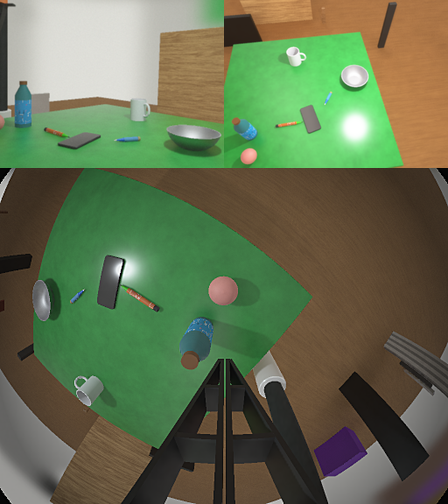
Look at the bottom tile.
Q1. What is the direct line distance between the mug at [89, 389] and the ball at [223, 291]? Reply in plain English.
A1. Measured point to point, the mug at [89, 389] and the ball at [223, 291] are 56.8 cm apart.

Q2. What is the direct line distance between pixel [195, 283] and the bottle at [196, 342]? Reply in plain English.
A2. Measured point to point, pixel [195, 283] and the bottle at [196, 342] are 17.3 cm apart.

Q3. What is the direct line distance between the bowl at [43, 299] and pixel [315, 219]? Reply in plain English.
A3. Measured point to point, the bowl at [43, 299] and pixel [315, 219] are 153.8 cm apart.

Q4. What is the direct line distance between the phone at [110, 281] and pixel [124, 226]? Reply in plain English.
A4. Measured point to point, the phone at [110, 281] and pixel [124, 226] are 15.7 cm apart.

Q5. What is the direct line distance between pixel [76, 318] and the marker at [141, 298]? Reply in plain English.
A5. Measured point to point, pixel [76, 318] and the marker at [141, 298] are 29.8 cm apart.

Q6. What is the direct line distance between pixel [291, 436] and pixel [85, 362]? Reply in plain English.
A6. Measured point to point, pixel [291, 436] and pixel [85, 362] are 70.4 cm apart.

